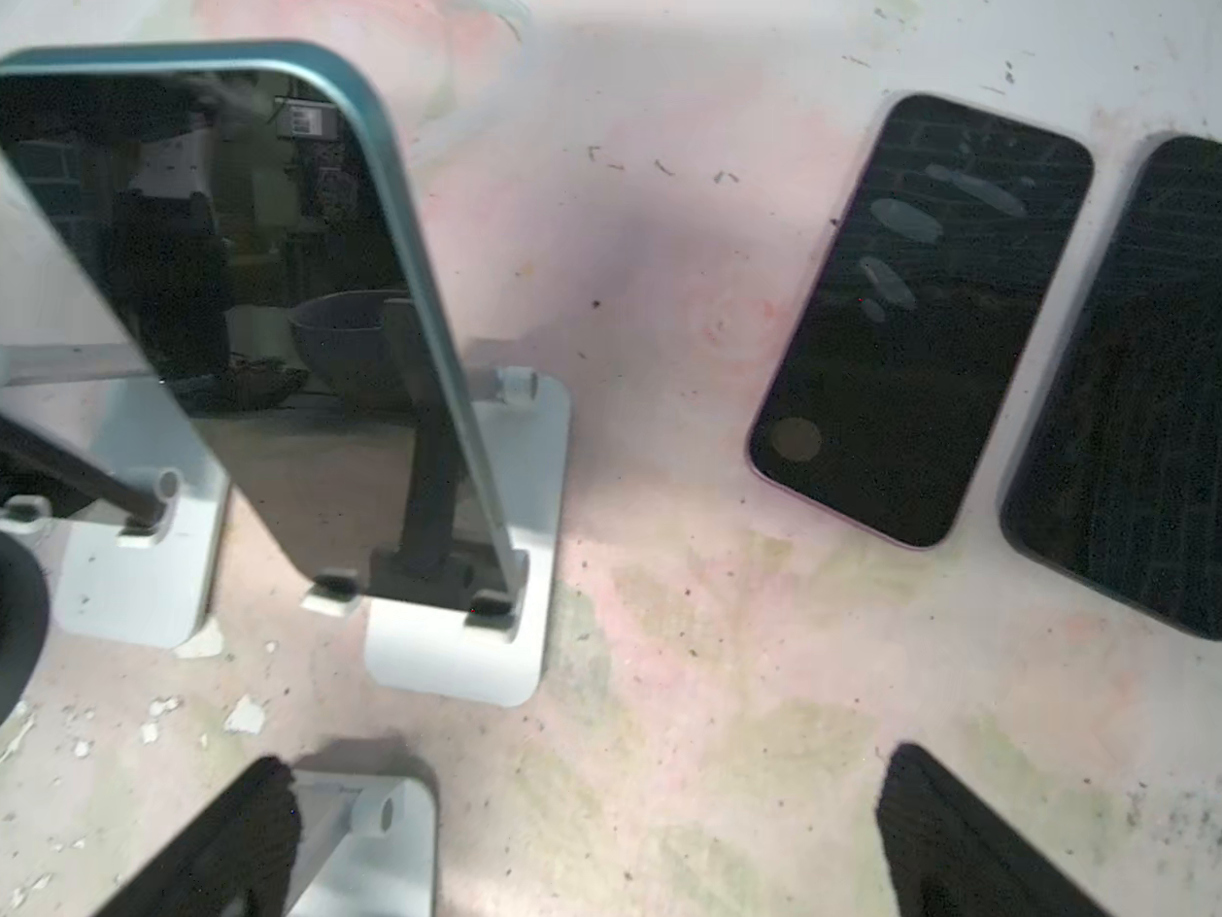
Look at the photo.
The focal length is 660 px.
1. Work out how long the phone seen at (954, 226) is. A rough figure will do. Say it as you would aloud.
One hundred forty-seven millimetres
